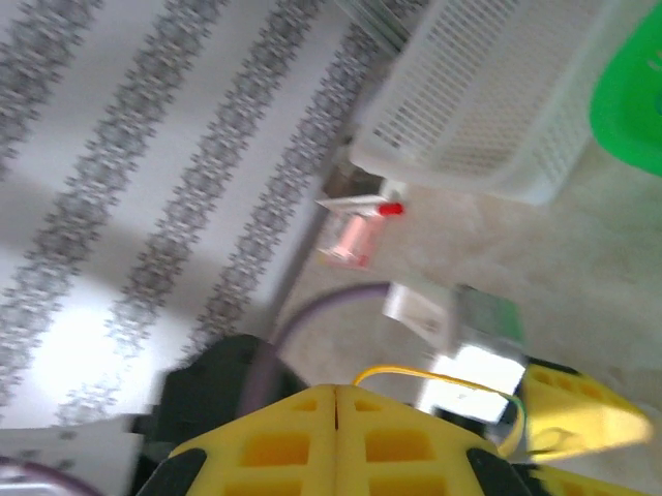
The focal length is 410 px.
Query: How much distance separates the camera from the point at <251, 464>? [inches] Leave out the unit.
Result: 2.6
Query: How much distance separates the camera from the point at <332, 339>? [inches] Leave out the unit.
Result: 21.9
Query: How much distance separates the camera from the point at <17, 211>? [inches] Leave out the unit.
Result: 21.9
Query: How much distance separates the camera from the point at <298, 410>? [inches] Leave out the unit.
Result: 3.0
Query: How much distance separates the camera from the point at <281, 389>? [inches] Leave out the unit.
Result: 6.5
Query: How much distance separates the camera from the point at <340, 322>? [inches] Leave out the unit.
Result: 22.0
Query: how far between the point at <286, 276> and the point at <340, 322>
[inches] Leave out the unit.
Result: 9.5
